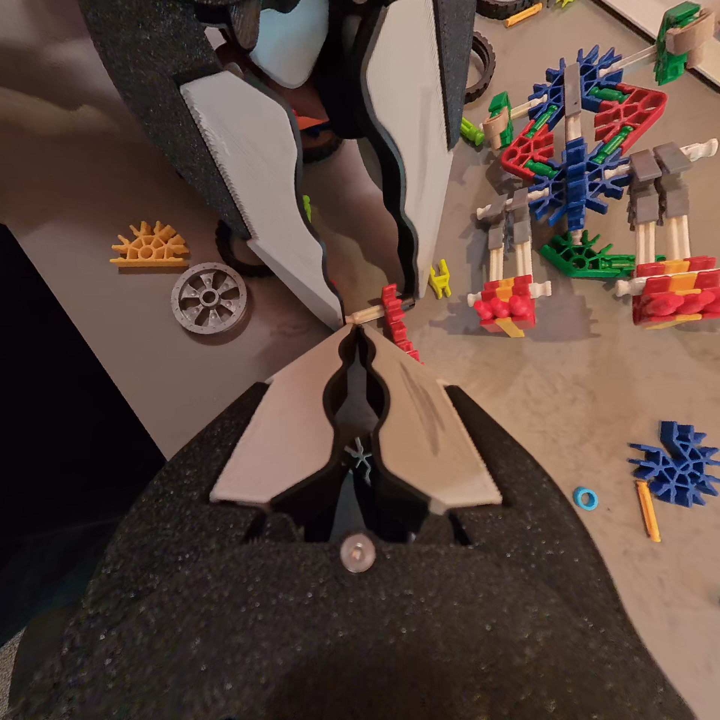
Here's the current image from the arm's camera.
From the viewpoint of this photo, the surface at (138, 142) is 17.6 centimeters away.
The z-distance from the camera to the surface at (144, 3) is 6.7 centimeters.
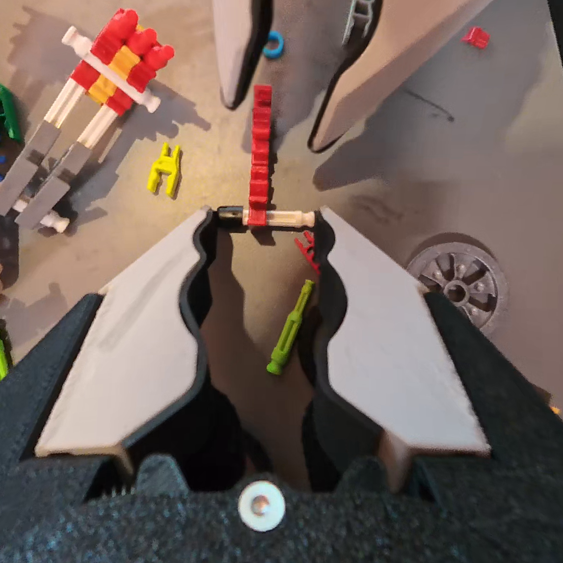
From the viewpoint of this photo, the surface at (257, 291) is 15.4 centimeters away.
The z-distance from the camera to the surface at (355, 181) is 15.5 centimeters.
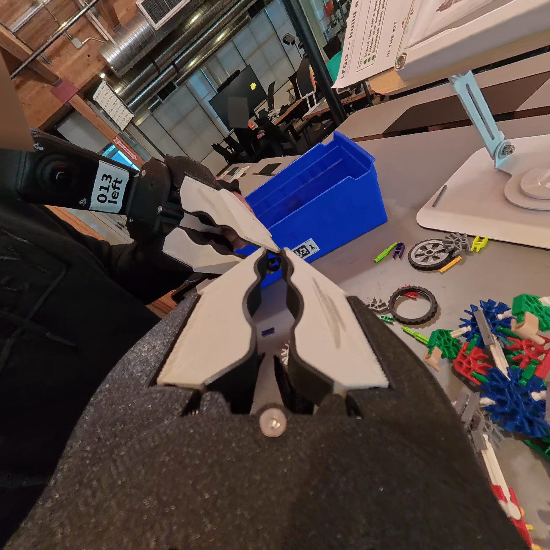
From the viewpoint of this photo, the surface at (7, 31) is 267.5 centimeters away.
The z-distance from the camera to the surface at (418, 268) is 27.0 centimeters.
